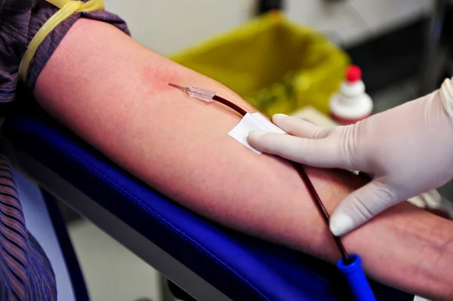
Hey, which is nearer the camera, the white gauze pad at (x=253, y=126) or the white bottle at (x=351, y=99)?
The white gauze pad at (x=253, y=126) and the white bottle at (x=351, y=99) differ in depth, and the closer of them is the white gauze pad.

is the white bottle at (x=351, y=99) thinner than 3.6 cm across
nope

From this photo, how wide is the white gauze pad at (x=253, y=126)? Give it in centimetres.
The real width of the white gauze pad at (x=253, y=126) is roughly 3.7 cm.

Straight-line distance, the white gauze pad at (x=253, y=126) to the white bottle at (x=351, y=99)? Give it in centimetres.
In the real scene, the white gauze pad at (x=253, y=126) and the white bottle at (x=351, y=99) are separated by 29.8 cm, point to point.

